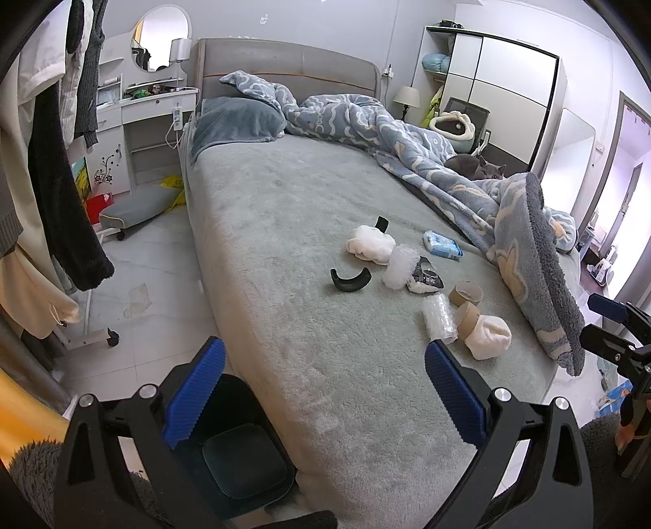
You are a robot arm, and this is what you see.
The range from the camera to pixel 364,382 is 23 centimeters.
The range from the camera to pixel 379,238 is 37 centimeters.
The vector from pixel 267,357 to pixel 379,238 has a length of 23 centimeters.
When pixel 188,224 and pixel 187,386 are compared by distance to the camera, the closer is pixel 187,386.
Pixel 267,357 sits 27 centimeters from the camera.
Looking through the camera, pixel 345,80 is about 160 centimeters away.
